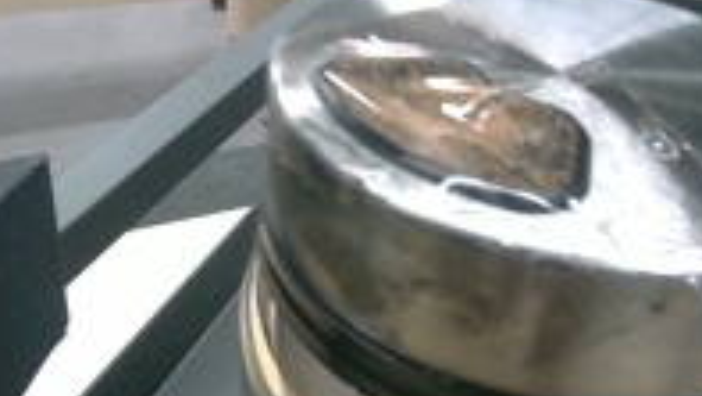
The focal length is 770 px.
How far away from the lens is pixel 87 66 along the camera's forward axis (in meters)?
1.963

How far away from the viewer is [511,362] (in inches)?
2.57

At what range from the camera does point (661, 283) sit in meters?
0.060

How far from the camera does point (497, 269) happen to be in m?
0.061

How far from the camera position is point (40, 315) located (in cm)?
8.8

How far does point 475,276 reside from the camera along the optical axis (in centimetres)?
6.2
